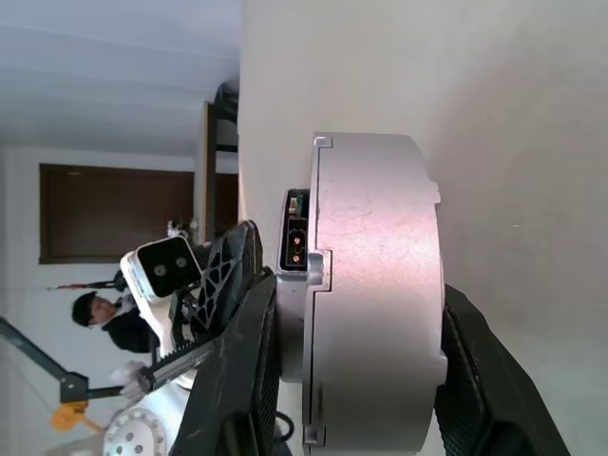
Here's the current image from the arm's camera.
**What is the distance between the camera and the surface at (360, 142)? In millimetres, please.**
Approximately 93 mm.

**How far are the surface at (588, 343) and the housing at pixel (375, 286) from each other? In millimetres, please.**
Approximately 83 mm.

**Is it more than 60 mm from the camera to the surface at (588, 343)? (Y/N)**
Y.

